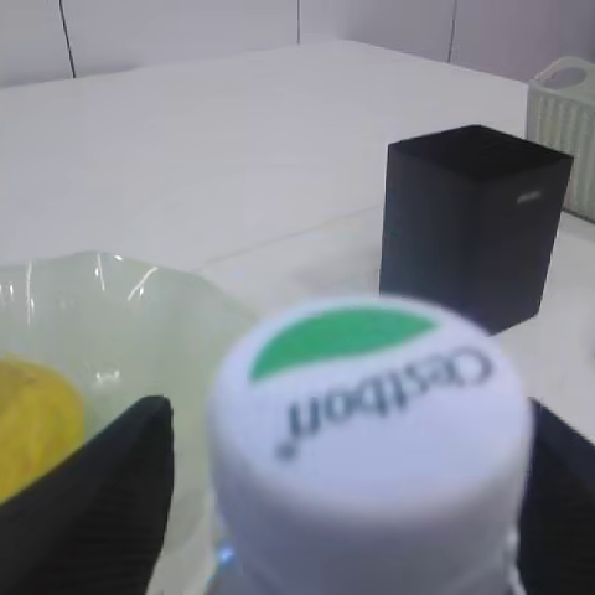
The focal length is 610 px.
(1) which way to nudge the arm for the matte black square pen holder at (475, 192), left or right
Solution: Right.
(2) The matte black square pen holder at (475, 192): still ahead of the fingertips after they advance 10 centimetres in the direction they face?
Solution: Yes.
